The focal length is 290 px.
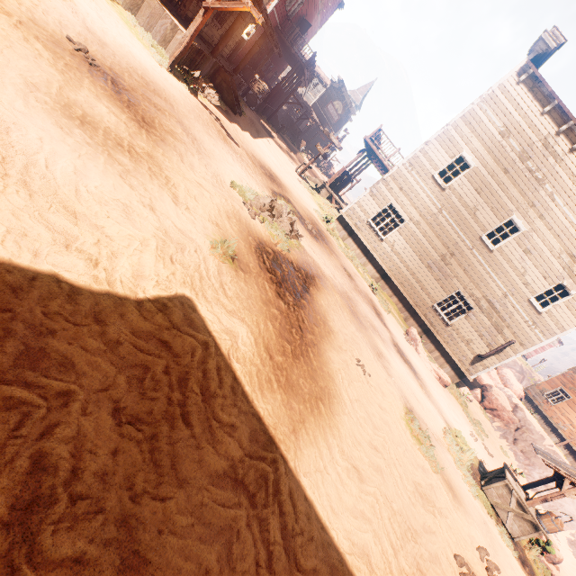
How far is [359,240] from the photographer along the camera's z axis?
16.7 m

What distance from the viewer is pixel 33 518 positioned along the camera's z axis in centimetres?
147

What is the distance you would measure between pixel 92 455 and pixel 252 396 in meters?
1.65

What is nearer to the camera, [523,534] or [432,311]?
[523,534]

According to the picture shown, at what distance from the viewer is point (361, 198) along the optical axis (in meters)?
16.1

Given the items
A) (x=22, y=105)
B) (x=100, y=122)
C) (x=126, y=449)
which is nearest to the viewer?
(x=126, y=449)

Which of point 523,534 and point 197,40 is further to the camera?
point 197,40

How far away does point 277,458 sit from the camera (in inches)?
115

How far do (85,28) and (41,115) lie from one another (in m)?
4.59

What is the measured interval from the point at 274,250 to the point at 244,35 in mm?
6652

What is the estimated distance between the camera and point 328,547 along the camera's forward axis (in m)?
2.79

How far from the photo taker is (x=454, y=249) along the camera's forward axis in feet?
50.1

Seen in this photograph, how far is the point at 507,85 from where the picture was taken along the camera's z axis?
13.3 metres

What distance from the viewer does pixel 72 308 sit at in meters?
2.24

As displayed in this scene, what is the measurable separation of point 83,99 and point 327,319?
577 cm

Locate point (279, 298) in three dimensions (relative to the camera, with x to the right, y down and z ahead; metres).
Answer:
(-0.16, 0.19, 5.33)

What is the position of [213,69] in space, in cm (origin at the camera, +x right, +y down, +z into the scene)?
(-336, -988, 1304)

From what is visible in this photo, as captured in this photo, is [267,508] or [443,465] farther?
[443,465]

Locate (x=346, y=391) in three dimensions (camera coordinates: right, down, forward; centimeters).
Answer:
(104, 184, 515)

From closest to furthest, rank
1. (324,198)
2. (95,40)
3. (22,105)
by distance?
(22,105) → (95,40) → (324,198)

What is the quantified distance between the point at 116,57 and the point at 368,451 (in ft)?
30.9

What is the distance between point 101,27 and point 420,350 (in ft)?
52.0

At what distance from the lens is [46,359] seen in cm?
192
